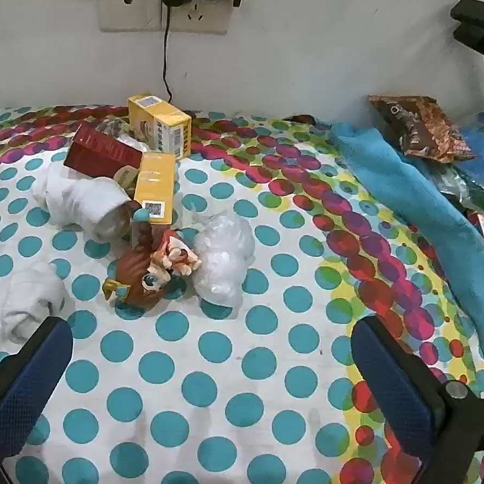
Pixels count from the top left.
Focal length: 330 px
Question: Relative to the red box at pixel (94,155), is the plastic bag at pixel (223,243) up or down in the image?
Answer: down

Question: Horizontal direction for moving the larger white cloth at pixel (73,199) to the barcode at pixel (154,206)? (left/right)
Answer: right

Question: Is the plastic bag at pixel (223,243) to the right of the red box at pixel (94,155) or to the left of it, in the image?
Answer: right

Question: Is a finger opening of 0.9 inches wide enough for the plastic bag at pixel (223,243)?
Answer: no

